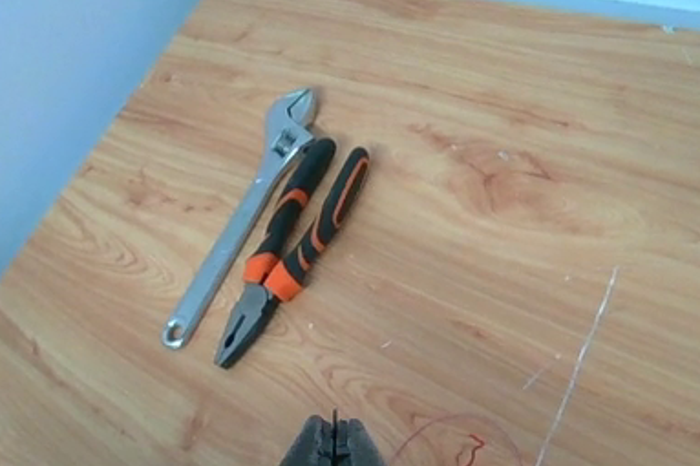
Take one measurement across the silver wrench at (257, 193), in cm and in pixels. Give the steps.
Actual size: about 23.9 cm
Opposite edges: (187, 341), (308, 87)
Size in pixels = sqrt((308 - 187)^2 + (341 - 87)^2) = 281 px
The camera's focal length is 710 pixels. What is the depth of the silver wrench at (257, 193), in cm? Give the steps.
Depth = focal length * actual size / size in pixels = 710 * 23.9 / 281 = 60.4 cm
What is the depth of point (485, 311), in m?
0.469
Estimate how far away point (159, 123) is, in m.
0.700
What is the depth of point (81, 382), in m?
0.604
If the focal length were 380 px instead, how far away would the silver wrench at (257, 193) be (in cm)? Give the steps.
Depth = focal length * actual size / size in pixels = 380 * 23.9 / 281 = 32.3 cm
